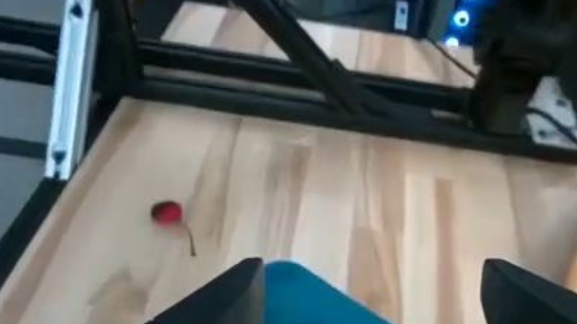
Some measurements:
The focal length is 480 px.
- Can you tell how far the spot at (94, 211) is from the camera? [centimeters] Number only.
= 38.1
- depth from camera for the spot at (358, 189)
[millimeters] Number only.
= 408
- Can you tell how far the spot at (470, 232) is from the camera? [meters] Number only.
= 0.380
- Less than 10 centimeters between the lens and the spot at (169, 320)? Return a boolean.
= True
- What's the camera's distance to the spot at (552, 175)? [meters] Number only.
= 0.430
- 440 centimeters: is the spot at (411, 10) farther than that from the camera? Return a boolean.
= False
